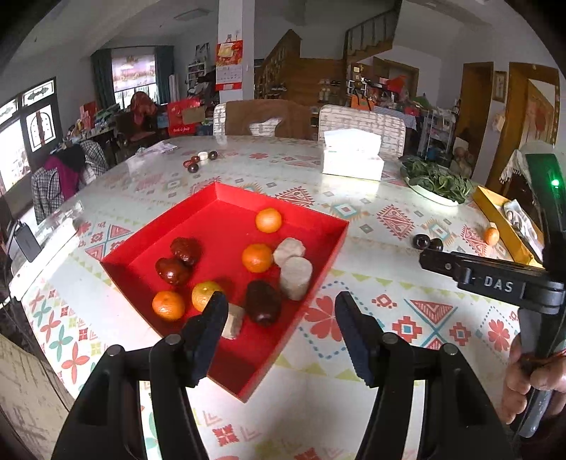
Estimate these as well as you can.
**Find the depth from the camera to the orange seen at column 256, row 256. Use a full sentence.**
The orange seen at column 256, row 256 lies at roughly 22.9 centimeters from the camera.

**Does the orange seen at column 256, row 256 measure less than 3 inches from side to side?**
Yes.

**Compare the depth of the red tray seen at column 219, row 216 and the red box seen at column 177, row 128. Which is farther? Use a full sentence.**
Of the red tray seen at column 219, row 216 and the red box seen at column 177, row 128, the camera is farther from the red box.

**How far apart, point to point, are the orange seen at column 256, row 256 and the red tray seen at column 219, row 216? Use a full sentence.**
The Euclidean distance from the orange seen at column 256, row 256 to the red tray seen at column 219, row 216 measures 13.3 centimeters.

